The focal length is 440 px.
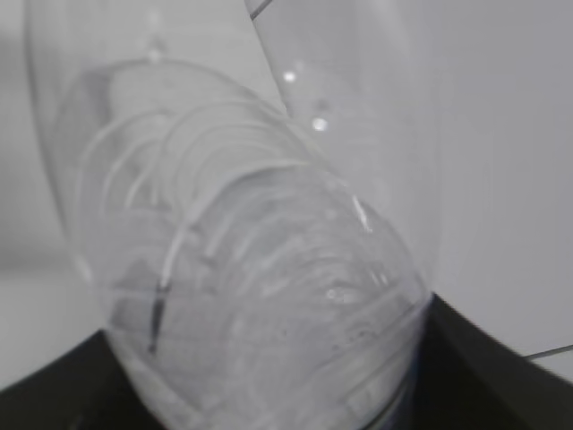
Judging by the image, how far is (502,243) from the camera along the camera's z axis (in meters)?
0.343

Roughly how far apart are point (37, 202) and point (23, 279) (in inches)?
1.65

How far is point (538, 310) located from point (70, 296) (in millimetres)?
314

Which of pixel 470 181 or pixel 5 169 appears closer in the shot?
pixel 5 169

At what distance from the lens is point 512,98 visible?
0.341 meters

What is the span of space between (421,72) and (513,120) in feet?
0.290

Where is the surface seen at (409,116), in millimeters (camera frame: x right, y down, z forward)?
(107, -73, 389)

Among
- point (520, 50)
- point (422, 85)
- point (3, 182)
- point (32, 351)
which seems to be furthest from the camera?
point (422, 85)

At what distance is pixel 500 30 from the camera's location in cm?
34.6

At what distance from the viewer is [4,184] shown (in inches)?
8.55

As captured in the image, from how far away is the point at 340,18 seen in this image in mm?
434

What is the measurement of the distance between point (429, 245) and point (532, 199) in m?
0.085

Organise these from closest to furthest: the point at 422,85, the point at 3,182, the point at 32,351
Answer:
the point at 32,351, the point at 3,182, the point at 422,85

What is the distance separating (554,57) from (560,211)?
11.2 cm

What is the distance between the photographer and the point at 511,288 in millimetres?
339

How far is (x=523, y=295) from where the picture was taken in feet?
1.095

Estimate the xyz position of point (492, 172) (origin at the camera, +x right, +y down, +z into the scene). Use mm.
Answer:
(161, -21, 349)

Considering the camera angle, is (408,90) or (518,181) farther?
(408,90)

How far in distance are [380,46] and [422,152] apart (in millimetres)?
109

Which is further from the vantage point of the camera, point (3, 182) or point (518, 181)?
point (518, 181)

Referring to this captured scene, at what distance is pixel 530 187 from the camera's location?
33.2cm

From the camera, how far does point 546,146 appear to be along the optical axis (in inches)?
12.84

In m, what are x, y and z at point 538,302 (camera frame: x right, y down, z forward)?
(0.185, 0.077, 0.328)
